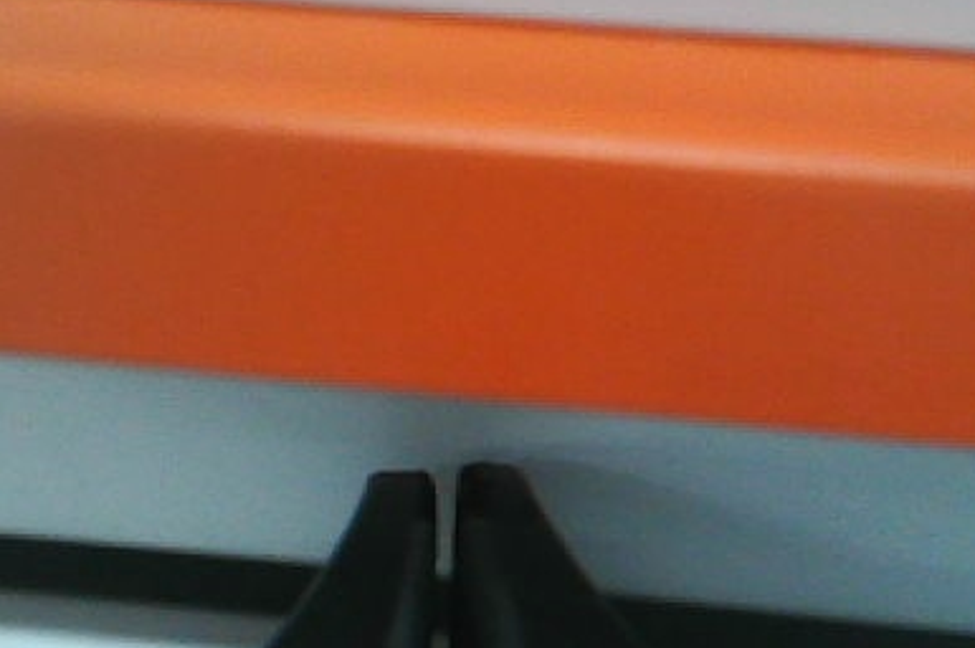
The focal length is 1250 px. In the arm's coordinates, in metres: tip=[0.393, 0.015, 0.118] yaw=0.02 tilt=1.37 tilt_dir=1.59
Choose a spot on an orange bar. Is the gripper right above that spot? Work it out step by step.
Orange bar: at (733, 229)
Spot straight below the gripper: (444, 565)
Gap right in the image ≈ 0.021 m
Gap up in the image ≈ -0.003 m
Image right, in the arm's axes = (cos(yaw), sin(yaw)) = (cos(0.02), sin(0.02)) = (1.000, 0.020)
Image up, in the arm's axes = (-sin(yaw), cos(yaw)) = (-0.020, 1.000)
Move = gap right × image right + gap up × image up = 0.021 × (1.000, 0.020) + (-0.003) × (-0.020, 1.000) = (0.021, -0.003) m
Target = tip + move = (0.393, 0.015) + (0.021, -0.003) = (0.414, 0.012) m
Distance to move = √(0.021² + (-0.003)²) = 0.021 m
Lined up (within 0.02 m)? 0.021 ≥ 0.02, so no
